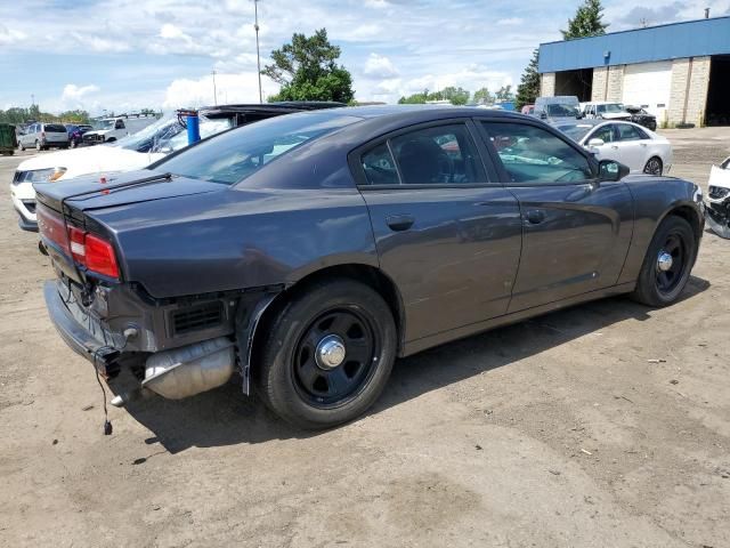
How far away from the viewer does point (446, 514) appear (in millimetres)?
2605

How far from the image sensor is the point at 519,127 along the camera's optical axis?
4125 mm

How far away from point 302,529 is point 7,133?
116 ft

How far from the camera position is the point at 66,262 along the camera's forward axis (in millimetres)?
3104

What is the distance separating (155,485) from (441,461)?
134 centimetres

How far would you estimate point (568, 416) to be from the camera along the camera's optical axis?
11.3 feet

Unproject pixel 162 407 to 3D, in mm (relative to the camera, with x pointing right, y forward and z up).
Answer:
(-1169, 3572, -768)

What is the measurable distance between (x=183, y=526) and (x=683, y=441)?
2478mm

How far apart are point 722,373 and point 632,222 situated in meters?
1.24

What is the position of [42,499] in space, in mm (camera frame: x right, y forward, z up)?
(-1424, 2732, -995)

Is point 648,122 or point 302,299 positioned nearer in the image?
point 302,299

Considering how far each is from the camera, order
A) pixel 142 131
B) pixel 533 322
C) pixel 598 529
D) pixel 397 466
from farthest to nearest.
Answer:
pixel 142 131 > pixel 533 322 > pixel 397 466 > pixel 598 529

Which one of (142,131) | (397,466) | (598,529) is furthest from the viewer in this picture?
(142,131)

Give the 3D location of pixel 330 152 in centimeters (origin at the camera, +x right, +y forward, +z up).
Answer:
(-18, 328, 64)

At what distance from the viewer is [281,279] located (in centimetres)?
290

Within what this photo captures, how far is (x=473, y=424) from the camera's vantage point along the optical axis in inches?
132

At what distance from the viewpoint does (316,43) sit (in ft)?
186

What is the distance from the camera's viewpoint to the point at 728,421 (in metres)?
3.37

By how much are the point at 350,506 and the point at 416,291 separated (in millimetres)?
1224

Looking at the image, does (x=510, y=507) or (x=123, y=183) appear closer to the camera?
(x=510, y=507)

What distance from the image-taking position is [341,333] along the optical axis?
129 inches

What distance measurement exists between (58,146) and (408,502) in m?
37.8

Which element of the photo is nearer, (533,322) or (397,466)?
(397,466)
